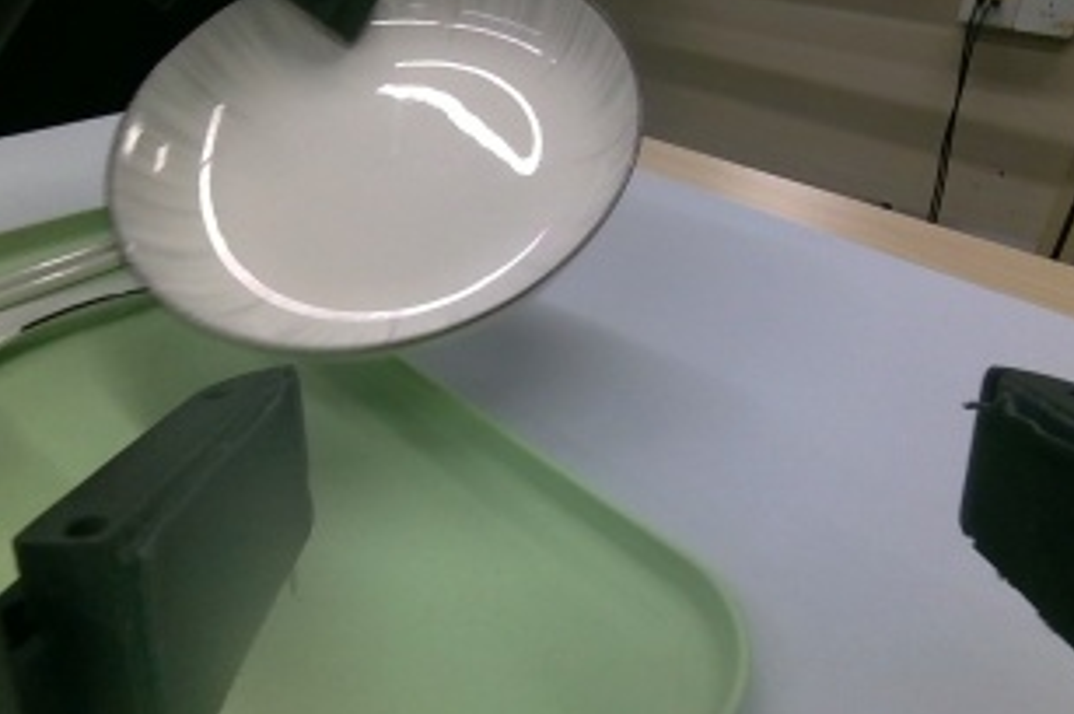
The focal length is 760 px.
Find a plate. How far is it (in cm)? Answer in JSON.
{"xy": [369, 141], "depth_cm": 27.7}
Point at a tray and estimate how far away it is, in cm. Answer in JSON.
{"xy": [530, 628], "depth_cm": 19.7}
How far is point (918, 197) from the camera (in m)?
1.475
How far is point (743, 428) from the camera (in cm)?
26.9
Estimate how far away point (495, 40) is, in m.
0.289
